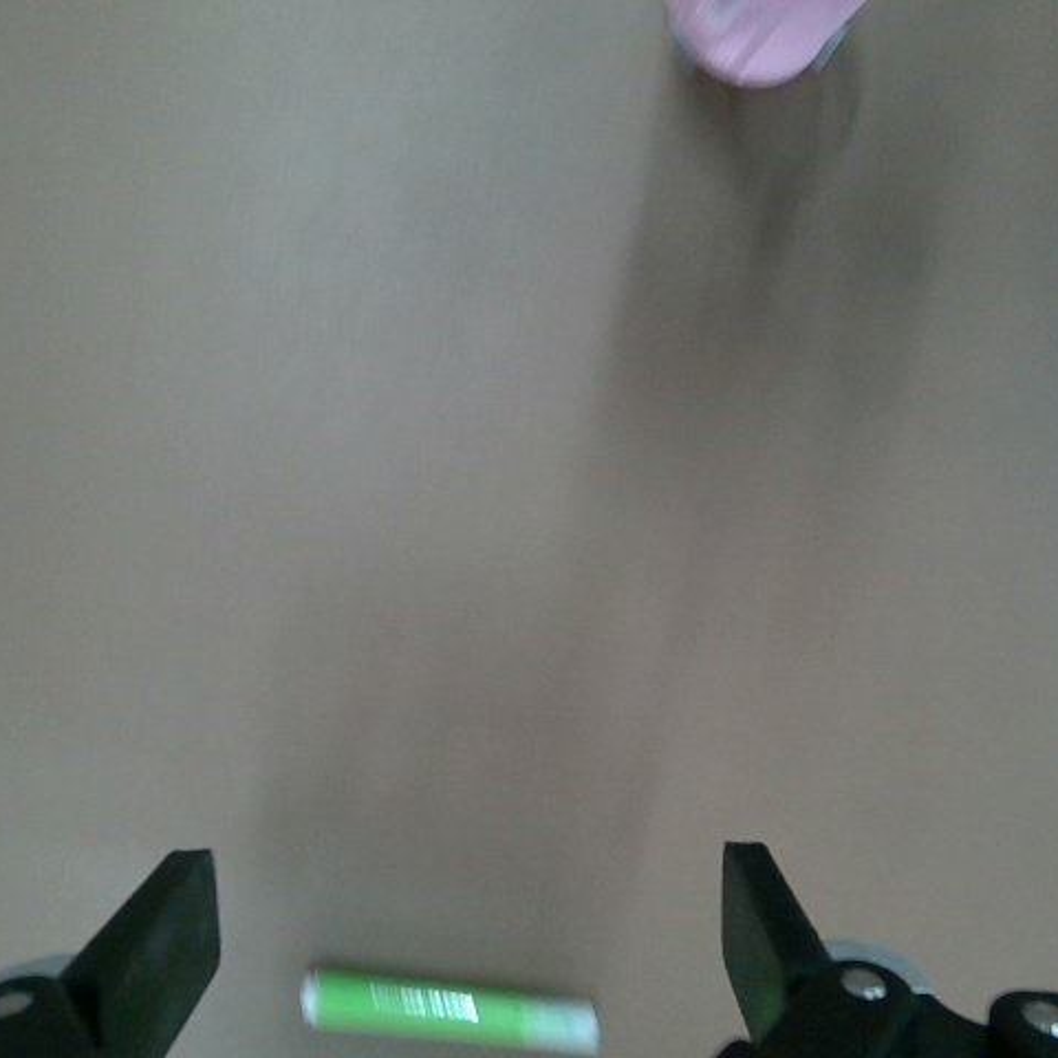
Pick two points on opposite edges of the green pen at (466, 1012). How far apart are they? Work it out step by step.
Actual size: about 13.5 cm
Edge pixels: (300, 997), (596, 1024)
Size in the image = sqrt((596 - 300)^2 + (1024 - 997)^2) = 297 px
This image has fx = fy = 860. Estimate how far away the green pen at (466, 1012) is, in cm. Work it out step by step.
Depth = focal length * actual size / size in the image = 860 * 13.5 / 297 = 39.1 cm
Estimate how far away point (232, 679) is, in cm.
36.3
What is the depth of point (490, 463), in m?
0.379
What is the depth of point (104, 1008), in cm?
11.3
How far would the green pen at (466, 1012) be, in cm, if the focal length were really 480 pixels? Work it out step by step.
Depth = focal length * actual size / size in the image = 480 * 13.5 / 297 = 21.8 cm
